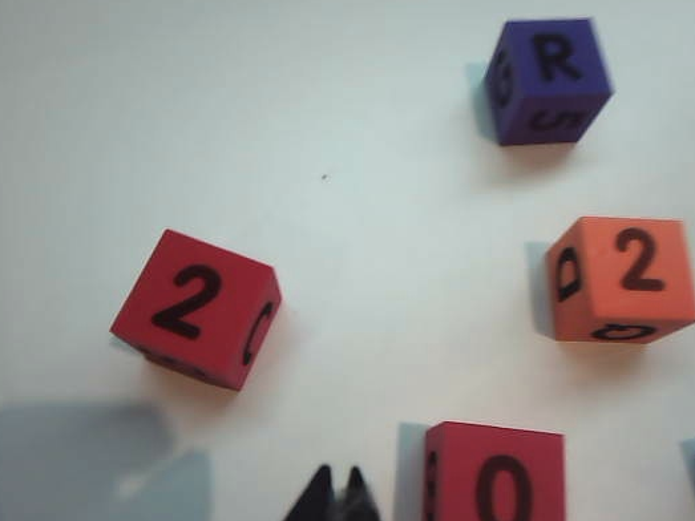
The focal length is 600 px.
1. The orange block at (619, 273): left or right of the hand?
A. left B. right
B
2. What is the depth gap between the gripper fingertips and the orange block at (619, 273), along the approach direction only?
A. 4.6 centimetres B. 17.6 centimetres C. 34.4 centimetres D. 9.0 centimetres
B
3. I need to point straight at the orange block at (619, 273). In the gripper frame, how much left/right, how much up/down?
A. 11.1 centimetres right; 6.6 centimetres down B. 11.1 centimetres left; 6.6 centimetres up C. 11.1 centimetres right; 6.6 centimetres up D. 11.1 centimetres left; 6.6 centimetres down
A
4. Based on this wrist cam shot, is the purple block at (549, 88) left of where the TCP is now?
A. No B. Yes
A
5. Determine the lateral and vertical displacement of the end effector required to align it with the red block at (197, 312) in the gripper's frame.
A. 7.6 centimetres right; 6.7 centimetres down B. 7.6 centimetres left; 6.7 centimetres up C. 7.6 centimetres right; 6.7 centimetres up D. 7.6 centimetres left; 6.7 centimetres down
D
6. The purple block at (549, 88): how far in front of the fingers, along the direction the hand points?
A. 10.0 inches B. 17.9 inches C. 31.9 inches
A
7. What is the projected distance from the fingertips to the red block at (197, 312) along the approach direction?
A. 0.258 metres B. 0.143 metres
B
